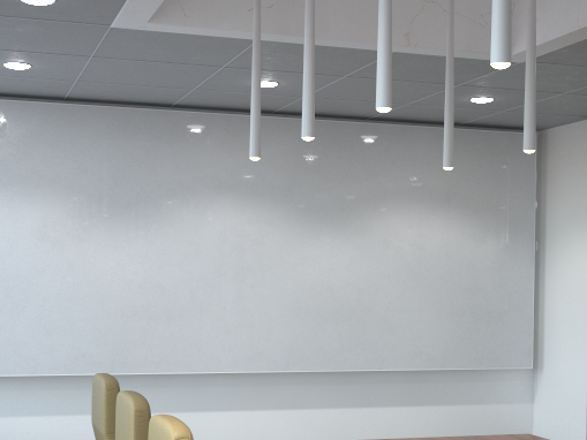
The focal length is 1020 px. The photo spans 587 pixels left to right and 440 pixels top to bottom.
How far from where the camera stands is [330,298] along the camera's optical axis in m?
10.0

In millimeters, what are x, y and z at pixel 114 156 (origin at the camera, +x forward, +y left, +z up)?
(9418, 1641, 584)

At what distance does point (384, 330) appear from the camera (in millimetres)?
10181

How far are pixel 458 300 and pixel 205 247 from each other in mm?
2700

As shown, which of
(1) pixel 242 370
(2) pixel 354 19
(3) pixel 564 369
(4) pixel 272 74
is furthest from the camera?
(3) pixel 564 369

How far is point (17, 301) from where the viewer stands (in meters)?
9.07

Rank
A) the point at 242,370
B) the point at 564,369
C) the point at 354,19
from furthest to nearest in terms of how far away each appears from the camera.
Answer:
the point at 564,369, the point at 242,370, the point at 354,19

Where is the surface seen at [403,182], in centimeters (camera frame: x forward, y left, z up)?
(1033, -110, 37)

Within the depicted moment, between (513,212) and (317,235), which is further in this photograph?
(513,212)

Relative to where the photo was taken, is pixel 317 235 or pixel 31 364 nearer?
pixel 31 364

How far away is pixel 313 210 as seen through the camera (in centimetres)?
1001

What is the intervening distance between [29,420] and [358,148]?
161 inches

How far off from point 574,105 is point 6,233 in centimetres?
526

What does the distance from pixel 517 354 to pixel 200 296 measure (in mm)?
3445

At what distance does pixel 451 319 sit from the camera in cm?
1042

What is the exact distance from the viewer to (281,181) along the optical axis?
9923 millimetres

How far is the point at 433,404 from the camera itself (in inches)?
415

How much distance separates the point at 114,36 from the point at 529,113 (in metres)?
2.84

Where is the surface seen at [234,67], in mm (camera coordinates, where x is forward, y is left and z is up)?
(7933, 452, 1168)

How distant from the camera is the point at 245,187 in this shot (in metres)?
9.80

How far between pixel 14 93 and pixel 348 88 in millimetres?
2996

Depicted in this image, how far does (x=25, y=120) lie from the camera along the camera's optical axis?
9.18 metres

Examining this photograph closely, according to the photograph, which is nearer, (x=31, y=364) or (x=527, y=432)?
(x=31, y=364)
